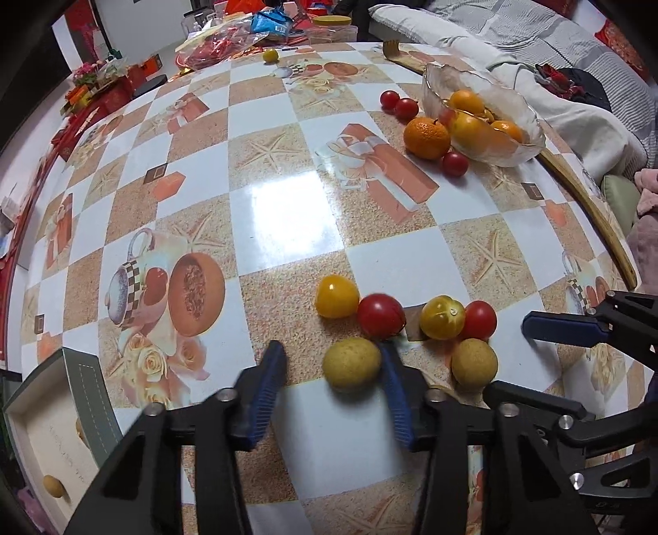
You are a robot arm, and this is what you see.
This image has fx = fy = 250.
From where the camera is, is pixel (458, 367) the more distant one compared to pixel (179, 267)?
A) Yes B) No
B
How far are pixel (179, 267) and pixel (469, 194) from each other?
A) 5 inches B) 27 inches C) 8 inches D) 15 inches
C
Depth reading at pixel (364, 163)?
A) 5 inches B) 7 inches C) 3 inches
B
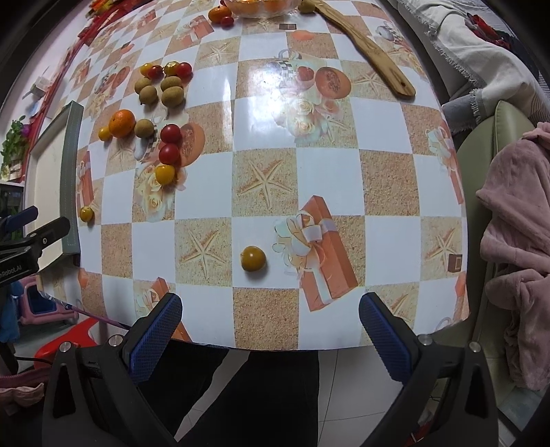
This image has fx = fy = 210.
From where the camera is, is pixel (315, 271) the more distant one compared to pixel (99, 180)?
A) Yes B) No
B
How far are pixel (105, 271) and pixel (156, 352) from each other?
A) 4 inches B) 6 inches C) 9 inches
C
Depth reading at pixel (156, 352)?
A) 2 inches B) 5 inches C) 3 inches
C
